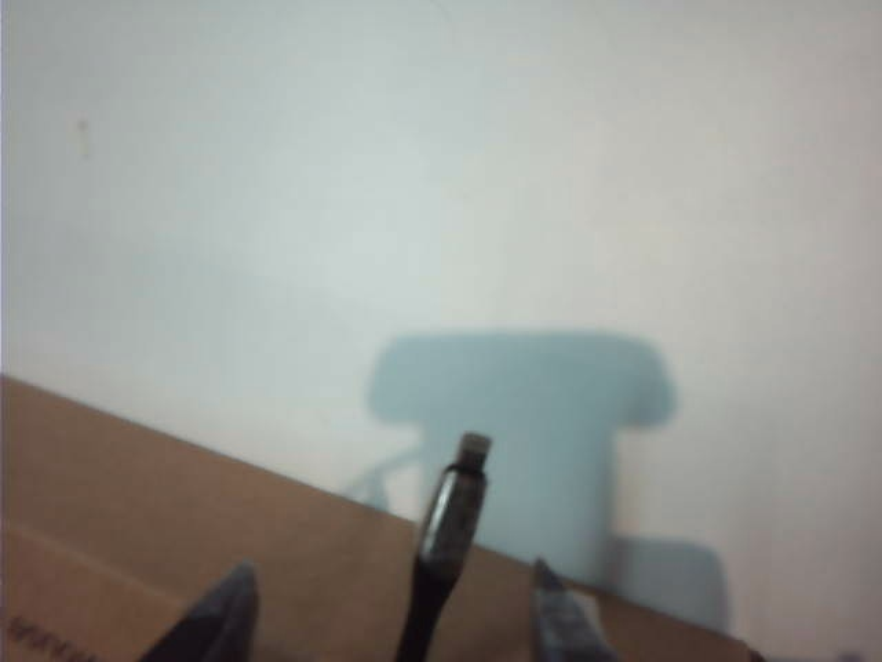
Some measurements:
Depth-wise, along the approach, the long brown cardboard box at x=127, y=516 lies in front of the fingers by 5.3 cm.
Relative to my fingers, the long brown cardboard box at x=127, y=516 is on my left.
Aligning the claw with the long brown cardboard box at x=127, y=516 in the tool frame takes 7.4 cm to the left and 4.0 cm down.
